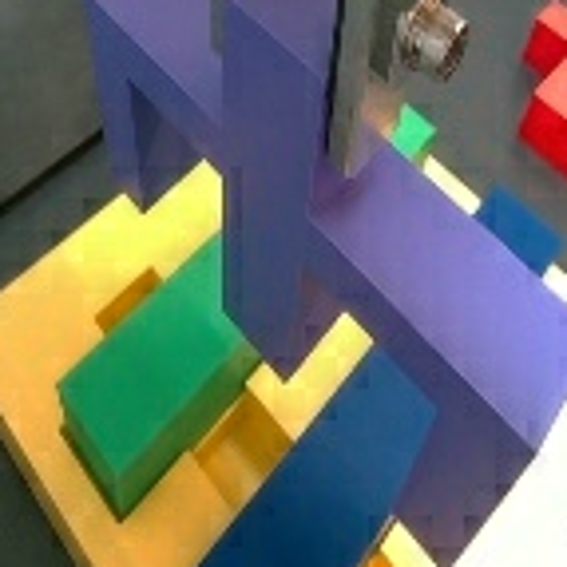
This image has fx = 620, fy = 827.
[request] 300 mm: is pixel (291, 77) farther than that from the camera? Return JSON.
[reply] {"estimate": false}
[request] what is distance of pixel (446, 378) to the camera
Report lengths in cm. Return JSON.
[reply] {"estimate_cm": 14.4}
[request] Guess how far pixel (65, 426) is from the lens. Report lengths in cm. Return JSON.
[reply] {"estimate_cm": 25.4}
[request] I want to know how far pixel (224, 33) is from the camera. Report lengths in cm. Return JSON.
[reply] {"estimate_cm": 14.6}
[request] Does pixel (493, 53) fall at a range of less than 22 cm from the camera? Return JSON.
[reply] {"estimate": false}
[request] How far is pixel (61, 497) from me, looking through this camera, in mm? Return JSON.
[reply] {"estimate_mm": 238}
